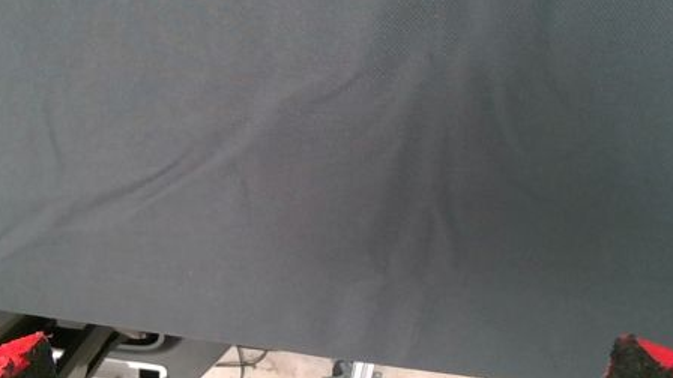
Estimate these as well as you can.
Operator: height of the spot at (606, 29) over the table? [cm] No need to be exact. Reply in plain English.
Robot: Its height is 0 cm.
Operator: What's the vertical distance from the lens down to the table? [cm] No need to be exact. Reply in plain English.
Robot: It's 21 cm up.
